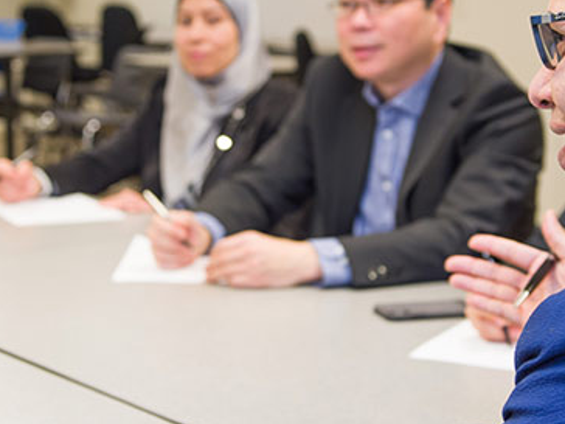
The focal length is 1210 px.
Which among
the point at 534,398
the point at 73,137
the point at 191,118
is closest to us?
the point at 534,398

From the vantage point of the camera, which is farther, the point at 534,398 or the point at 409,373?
the point at 409,373

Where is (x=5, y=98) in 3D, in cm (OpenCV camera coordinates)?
(-157, -64, 678)

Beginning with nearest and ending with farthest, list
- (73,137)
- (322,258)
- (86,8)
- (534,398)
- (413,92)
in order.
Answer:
(534,398) < (322,258) < (413,92) < (73,137) < (86,8)

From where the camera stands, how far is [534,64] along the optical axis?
5.83 m

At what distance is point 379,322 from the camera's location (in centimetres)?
204

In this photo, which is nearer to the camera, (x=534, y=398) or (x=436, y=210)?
(x=534, y=398)

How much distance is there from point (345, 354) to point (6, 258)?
2.88 feet

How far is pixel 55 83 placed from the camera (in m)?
7.14

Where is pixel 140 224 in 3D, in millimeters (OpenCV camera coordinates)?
(-331, 29, 2812)

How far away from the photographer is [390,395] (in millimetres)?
1663

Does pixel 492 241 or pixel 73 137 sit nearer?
pixel 492 241

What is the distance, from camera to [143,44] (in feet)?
29.6

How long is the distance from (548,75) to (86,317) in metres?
1.12

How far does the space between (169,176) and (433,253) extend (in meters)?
1.19

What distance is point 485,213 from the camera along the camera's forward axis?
8.23 feet

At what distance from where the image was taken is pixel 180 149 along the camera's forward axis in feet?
11.0

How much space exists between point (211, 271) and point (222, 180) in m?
0.93

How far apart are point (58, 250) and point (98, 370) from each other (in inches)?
31.6

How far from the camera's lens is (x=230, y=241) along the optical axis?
7.39ft

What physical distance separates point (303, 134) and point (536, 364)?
6.93ft

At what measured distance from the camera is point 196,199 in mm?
3244

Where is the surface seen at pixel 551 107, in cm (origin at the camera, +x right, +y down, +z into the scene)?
(24, -9, 108)
